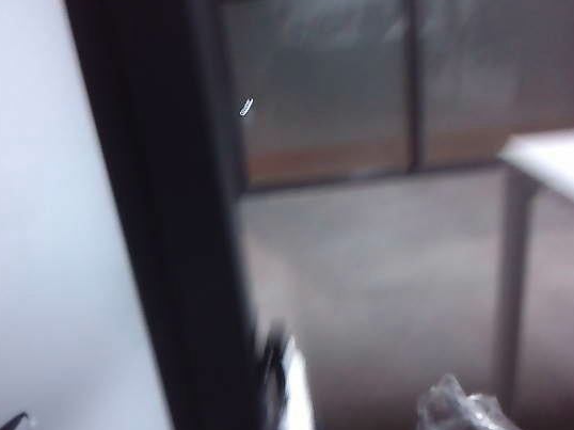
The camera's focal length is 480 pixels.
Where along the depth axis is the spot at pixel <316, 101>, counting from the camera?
Maybe 264.0 centimetres.
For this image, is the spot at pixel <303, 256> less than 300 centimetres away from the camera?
yes
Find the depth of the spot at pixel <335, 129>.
The camera is 270.4 centimetres from the spot at pixel <335, 129>.
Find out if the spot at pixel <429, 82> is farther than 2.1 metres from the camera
yes
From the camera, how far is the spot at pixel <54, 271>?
That's 15.8 centimetres.
